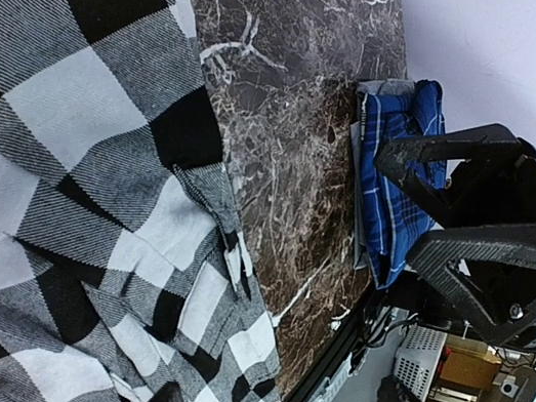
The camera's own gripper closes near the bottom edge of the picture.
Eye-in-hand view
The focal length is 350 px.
1. Estimate how far from the lens the cloth near (106,283) is. (in m) A rough figure will do.
0.13 m.
2. With depth held fixed, what translation aligns the gripper with the cloth near (106,283) in m? A rough figure will do.
Left 0.07 m, up 0.01 m.
